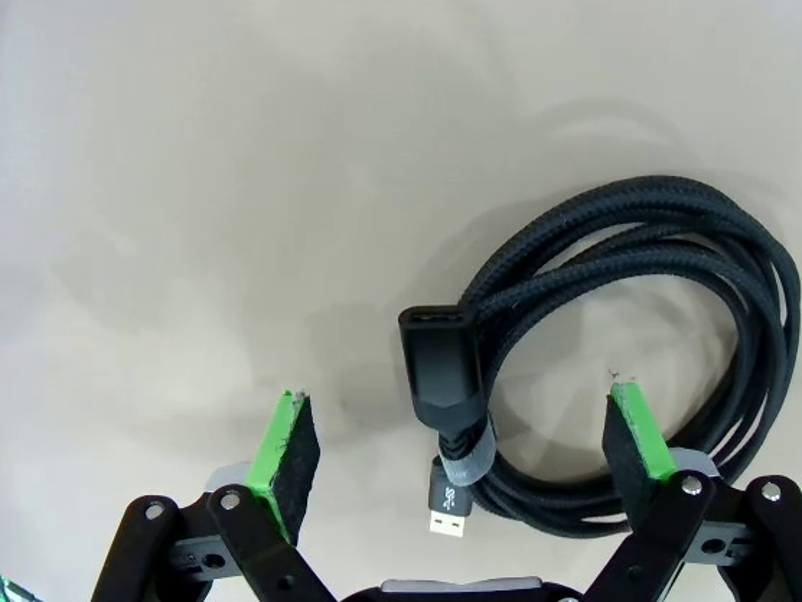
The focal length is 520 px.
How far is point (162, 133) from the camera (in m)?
0.12
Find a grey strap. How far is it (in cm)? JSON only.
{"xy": [463, 471], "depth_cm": 13.7}
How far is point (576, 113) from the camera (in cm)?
13.3
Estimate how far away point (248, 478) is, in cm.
10.0
